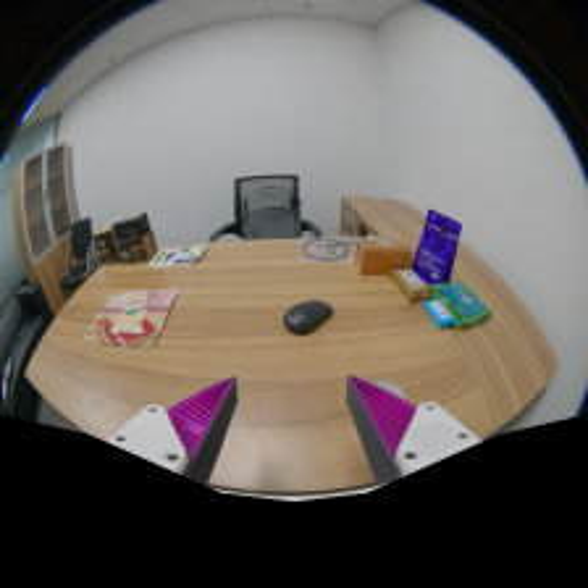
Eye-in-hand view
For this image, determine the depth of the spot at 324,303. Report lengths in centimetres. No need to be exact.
48 cm.
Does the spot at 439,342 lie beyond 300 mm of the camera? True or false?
True.
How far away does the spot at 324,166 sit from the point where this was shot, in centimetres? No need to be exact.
164 cm.
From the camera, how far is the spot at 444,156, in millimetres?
864 mm.
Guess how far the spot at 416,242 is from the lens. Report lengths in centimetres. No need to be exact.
81 cm.
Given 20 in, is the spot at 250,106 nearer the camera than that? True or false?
False.
